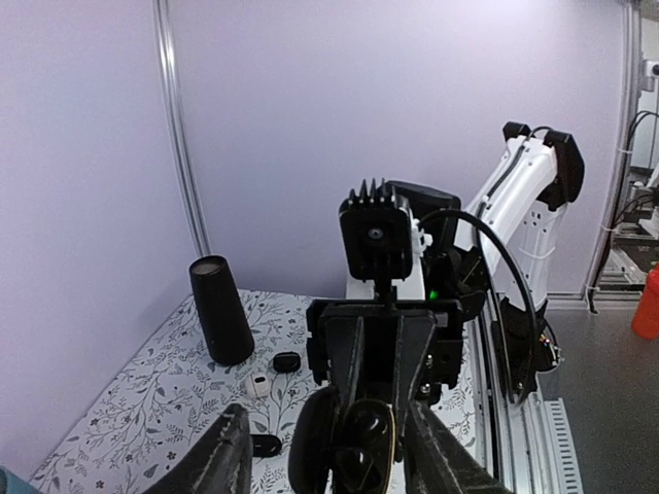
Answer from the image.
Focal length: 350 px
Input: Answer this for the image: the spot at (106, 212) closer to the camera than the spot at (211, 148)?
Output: yes
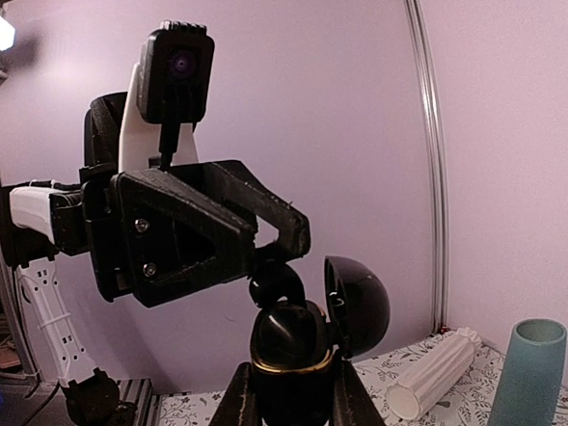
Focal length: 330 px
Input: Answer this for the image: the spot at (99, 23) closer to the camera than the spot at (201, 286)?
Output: no
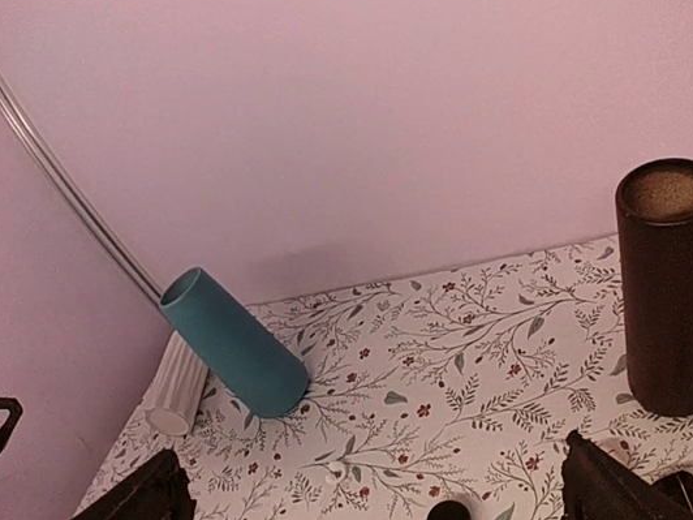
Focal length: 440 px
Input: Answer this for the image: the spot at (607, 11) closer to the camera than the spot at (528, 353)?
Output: yes
